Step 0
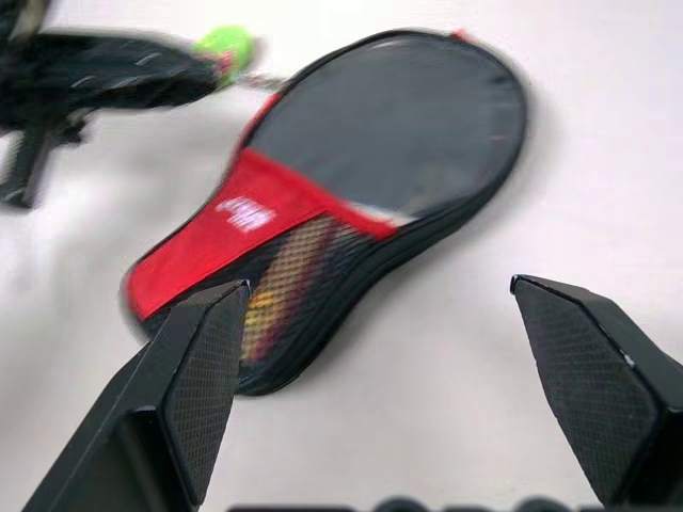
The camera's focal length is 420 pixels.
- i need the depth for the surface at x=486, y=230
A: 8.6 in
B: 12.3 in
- A
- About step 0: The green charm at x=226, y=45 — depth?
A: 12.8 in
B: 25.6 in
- A
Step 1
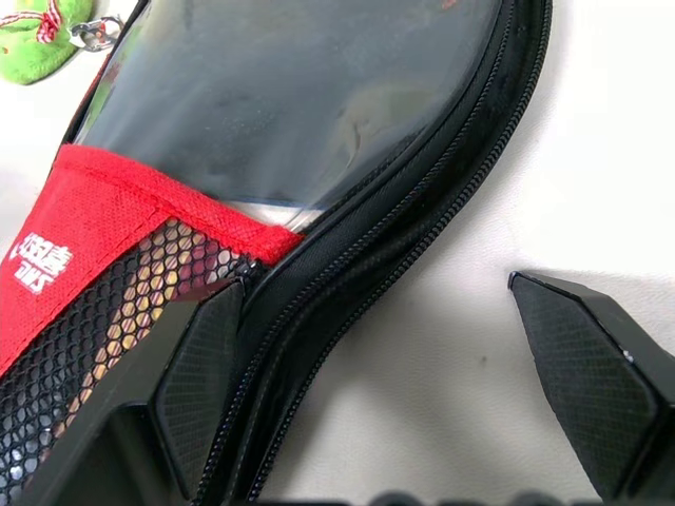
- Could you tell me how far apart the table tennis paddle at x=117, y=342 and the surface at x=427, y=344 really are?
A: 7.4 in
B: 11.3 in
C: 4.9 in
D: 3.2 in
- D
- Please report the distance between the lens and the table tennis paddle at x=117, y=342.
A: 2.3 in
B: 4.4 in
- B
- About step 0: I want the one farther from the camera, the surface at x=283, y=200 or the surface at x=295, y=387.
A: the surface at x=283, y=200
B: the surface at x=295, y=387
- A
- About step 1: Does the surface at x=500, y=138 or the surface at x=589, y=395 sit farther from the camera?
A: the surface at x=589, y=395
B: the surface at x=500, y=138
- B
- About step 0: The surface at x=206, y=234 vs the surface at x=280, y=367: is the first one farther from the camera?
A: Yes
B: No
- A
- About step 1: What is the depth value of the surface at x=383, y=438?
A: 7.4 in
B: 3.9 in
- B
